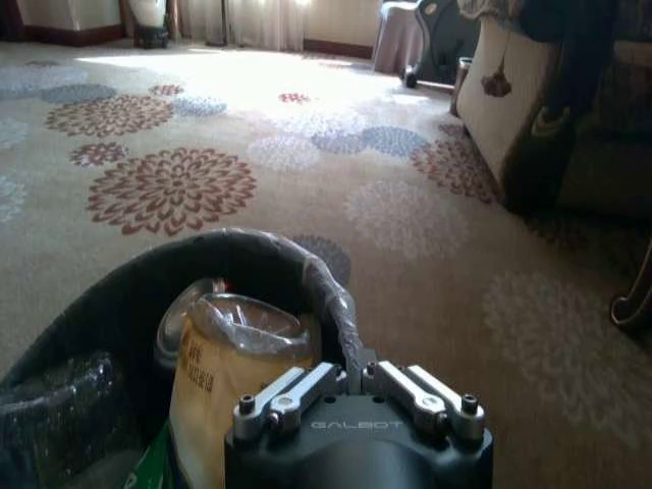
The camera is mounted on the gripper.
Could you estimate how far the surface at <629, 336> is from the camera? Around 849 mm.
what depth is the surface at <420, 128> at The depth is 1922 mm.
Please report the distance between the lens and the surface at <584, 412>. It's about 684 mm away.
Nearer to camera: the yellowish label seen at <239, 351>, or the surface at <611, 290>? Going with the yellowish label seen at <239, 351>.
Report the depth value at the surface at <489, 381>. Maybe 720 mm.
